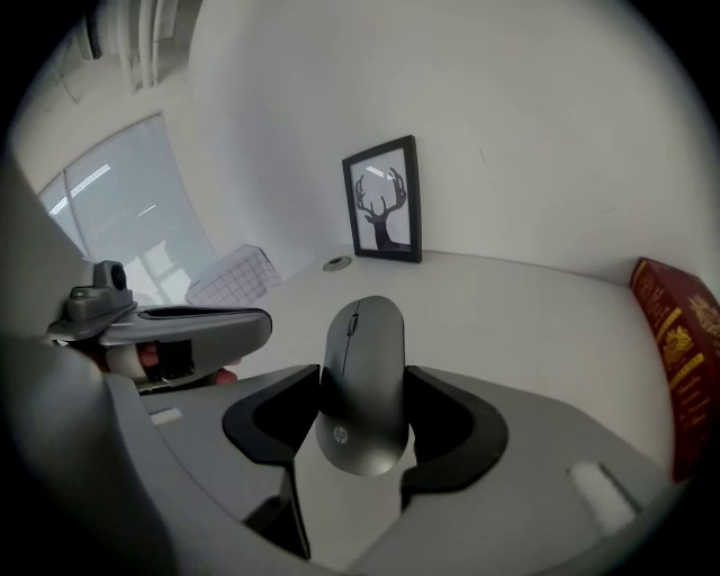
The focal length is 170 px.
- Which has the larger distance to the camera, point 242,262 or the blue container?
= No blue container in view
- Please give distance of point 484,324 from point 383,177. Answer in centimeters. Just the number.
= 27.2
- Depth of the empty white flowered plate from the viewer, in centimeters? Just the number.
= Not in frame
